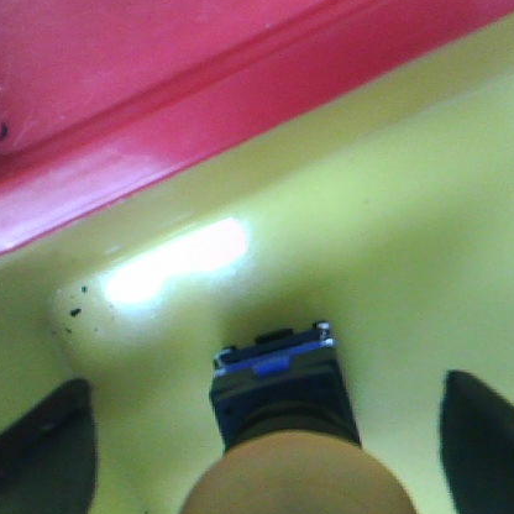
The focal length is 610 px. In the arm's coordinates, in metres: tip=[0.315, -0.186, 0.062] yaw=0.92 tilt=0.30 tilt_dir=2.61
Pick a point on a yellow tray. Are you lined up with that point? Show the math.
Yellow tray: at (462, 211)
Where the gripper would land: (281, 423)
Error right in the image ≈ 0.048 m
Error up in the image ≈ 0.039 m
Image right, in the arm's axes = (cos(yaw), sin(yaw)) = (cos(0.92), sin(0.92)) = (0.606, 0.796)
Image up, in the arm's axes = (-sin(yaw), cos(yaw)) = (-0.796, 0.606)
Move = error right * image right + error up * image up = 0.048 * (0.606, 0.796) + 0.039 * (-0.796, 0.606) = (-0.002, 0.062) m
New position = tip + move = (0.315, -0.186) + (-0.002, 0.062) = (0.313, -0.124) m
Length of the move = sqrt((-0.002)^2 + 0.062^2) = 0.062 m
Lined up (within 0.02 m)? 0.062 >= 0.02, so no
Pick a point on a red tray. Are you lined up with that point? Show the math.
Red tray: at (40, 96)
Where the gripper would land: (281, 423)
Error right in the image ≈ -0.063 m
Error up in the image ≈ 0.073 m
Image right, in the arm's axes = (cos(yaw), sin(yaw)) = (cos(0.92), sin(0.92)) = (0.606, 0.796)
Image up, in the arm's axes = (-sin(yaw), cos(yaw)) = (-0.796, 0.606)
Move = error right * image right + error up * image up = -0.063 * (0.606, 0.796) + 0.073 * (-0.796, 0.606) = (-0.096, -0.006) m
New position = tip + move = (0.315, -0.186) + (-0.096, -0.006) = (0.219, -0.192) m
Length of the move = sqrt((-0.096)^2 + (-0.006)^2) = 0.096 m
Lined up (within 0.02 m)? 0.096 >= 0.02, so no
